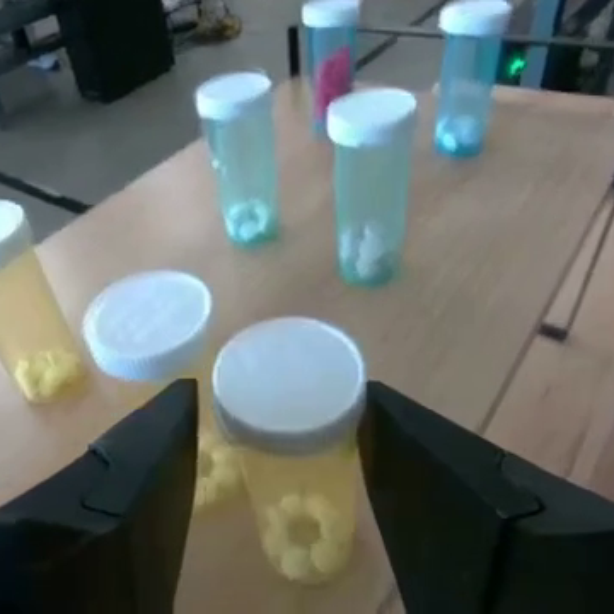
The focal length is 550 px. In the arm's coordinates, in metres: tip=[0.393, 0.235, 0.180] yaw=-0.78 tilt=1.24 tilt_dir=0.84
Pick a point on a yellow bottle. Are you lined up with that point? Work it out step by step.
Yellow bottle: pixel (289, 364)
Where the gripper would land, going straight down: (288, 408)
Error right in the image ≈ 0.001 m
Error up in the image ≈ -0.006 m (measured parallel to the ground, though from here the point appears above the landing spot)
Image right, in the arm's axes = (cos(yaw), sin(yaw)) = (cos(-0.78), sin(-0.78)) = (0.711, -0.703)
Image up, in the arm's axes = (-sin(yaw), cos(yaw)) = (0.703, 0.711)
Move = error right × image right + error up × image up = 0.001 × (0.711, -0.703) + (-0.006) × (0.703, 0.711) = (-0.004, -0.005) m
Target = tip + move = (0.393, 0.235) + (-0.004, -0.005) = (0.389, 0.230) m
Length of the move = √((-0.004)² + (-0.005)²) = 0.006 m
Lined up (within 0.02 m)? 0.006 < 0.02, so yes
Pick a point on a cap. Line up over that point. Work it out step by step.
Cap: pixel (149, 314)
Where the gripper would land, going straight down: (288, 408)
Error right in the image ≈ -0.025 m
Error up in the image ≈ 0.013 m
Image right, in the arm's axes = (cos(yaw), sin(yaw)) = (cos(-0.78), sin(-0.78)) = (0.711, -0.703)
Image up, in the arm's axes = (-sin(yaw), cos(yaw)) = (0.703, 0.711)
Move = error right × image right + error up × image up = -0.025 × (0.711, -0.703) + 0.013 × (0.703, 0.711) = (-0.009, 0.027) m
Target = tip + move = (0.393, 0.235) + (-0.009, 0.027) = (0.384, 0.262) m
Length of the move = √((-0.009)² + 0.027²) = 0.028 m
Lined up before the move (within 0.02 m)? 0.028 ≥ 0.02, so no
